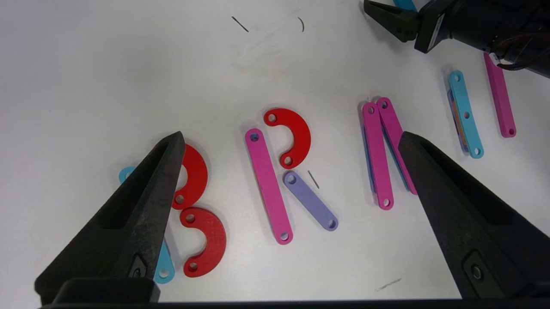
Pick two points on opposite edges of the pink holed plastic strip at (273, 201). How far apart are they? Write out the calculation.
Physical size ≈ 13.2 cm
Opposite edges: (251, 129), (286, 244)
Size in pixels = √((286 − 251)² + (244 − 129)²) = 120 px
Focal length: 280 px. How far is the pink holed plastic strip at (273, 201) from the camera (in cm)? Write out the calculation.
Distance = focal length × physical size / size in pixels = 280 × 13.2 / 120 = 30.8 cm
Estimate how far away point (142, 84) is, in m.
0.279
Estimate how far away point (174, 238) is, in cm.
28.5
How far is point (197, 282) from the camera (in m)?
0.290
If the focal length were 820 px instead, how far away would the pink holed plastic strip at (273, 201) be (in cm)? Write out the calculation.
Distance = focal length × physical size / size in pixels = 820 × 13.2 / 120 = 90.2 cm
